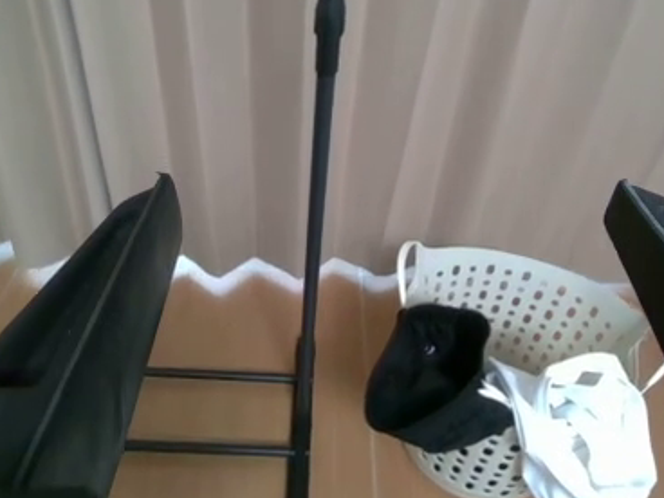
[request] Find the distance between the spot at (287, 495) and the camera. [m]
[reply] 1.062
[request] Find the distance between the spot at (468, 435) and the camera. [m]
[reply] 0.828
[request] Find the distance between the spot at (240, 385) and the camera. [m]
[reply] 1.245
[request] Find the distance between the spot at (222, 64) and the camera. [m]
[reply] 1.105
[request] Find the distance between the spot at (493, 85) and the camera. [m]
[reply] 1.131
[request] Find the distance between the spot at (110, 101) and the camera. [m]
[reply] 1.116
